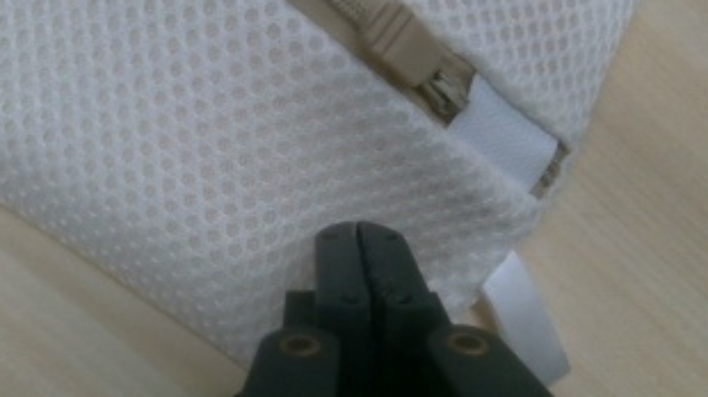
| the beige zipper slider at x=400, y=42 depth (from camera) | 5 in |
